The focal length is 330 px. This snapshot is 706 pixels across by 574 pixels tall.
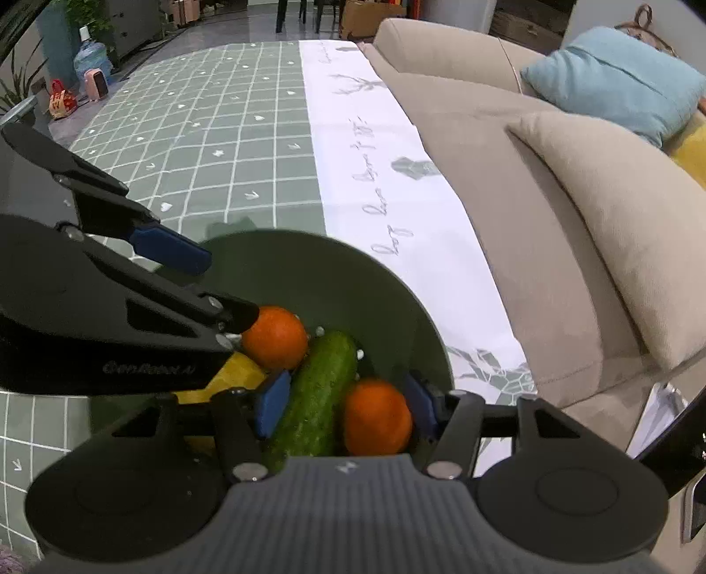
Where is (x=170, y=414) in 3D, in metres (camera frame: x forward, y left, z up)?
(0.076, 0.048, -0.031)

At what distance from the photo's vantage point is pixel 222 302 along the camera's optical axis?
13.5 centimetres

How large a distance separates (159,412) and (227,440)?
0.03m

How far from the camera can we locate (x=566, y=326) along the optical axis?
28.5 centimetres

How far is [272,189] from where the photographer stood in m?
0.34

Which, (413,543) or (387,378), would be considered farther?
(387,378)

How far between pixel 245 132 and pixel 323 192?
176mm

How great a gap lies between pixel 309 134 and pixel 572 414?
17.86 inches

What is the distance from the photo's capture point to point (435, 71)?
25.25 inches

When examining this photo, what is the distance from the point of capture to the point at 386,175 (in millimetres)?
368

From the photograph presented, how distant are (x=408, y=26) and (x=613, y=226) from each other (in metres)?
0.76

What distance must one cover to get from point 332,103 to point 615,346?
1.727ft

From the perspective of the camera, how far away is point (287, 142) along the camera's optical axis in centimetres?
39.2

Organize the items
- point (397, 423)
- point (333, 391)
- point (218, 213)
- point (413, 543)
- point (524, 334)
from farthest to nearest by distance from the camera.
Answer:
point (218, 213) > point (524, 334) > point (333, 391) > point (397, 423) > point (413, 543)

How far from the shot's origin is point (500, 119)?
1.586 ft

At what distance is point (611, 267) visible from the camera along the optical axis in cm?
29.0

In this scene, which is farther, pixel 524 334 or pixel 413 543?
pixel 524 334

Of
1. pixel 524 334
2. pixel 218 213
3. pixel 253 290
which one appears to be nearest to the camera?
pixel 253 290

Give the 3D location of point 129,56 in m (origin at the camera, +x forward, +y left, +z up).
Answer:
(1.906, 2.036, 2.225)

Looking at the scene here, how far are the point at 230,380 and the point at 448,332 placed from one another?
0.575 ft

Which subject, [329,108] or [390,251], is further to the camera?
[329,108]

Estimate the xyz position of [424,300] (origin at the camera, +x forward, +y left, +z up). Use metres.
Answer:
(0.279, -0.064, -0.003)

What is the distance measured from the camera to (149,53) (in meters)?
1.99
